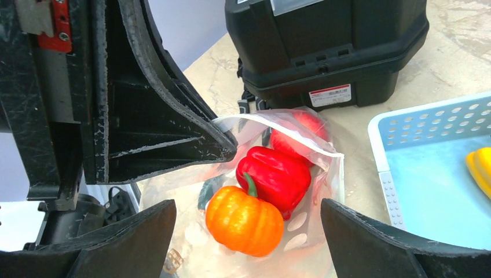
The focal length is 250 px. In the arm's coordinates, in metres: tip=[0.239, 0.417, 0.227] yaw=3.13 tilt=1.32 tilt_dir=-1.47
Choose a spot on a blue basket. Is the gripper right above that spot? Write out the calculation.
Blue basket: pixel (425, 136)
Going straight down, the gripper lands at: (310, 253)
Offset right in the picture ≈ 0.160 m
Offset up in the picture ≈ 0.116 m
Picture right, in the arm's axes = (cos(yaw), sin(yaw)) = (cos(3.13), sin(3.13)) = (-1.000, 0.012)
Picture up, in the arm's axes = (-sin(yaw), cos(yaw)) = (-0.012, -1.000)
Move = offset right × picture right + offset up × picture up = 0.160 × (-1.000, 0.012) + 0.116 × (-0.012, -1.000) = (-0.161, -0.114) m
Target = tip + move = (0.239, 0.417) + (-0.161, -0.114) = (0.078, 0.303) m
Distance to move = √((-0.161)² + (-0.114)²) = 0.197 m
Lined up (within 0.02 m)? 0.197 ≥ 0.02, so no
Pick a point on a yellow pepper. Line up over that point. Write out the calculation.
Yellow pepper: pixel (477, 159)
Going straight down, the gripper lands at: (310, 253)
Offset right in the picture ≈ 0.185 m
Offset up in the picture ≈ 0.067 m
Picture right, in the arm's axes = (cos(yaw), sin(yaw)) = (cos(3.13), sin(3.13)) = (-1.000, 0.012)
Picture up, in the arm's axes = (-sin(yaw), cos(yaw)) = (-0.012, -1.000)
Move = offset right × picture right + offset up × picture up = 0.185 × (-1.000, 0.012) + 0.067 × (-0.012, -1.000) = (-0.186, -0.065) m
Target = tip + move = (0.239, 0.417) + (-0.186, -0.065) = (0.053, 0.352) m
Distance to move = √((-0.186)² + (-0.065)²) = 0.197 m
Already lined up (within 0.02 m)? 0.197 ≥ 0.02, so no
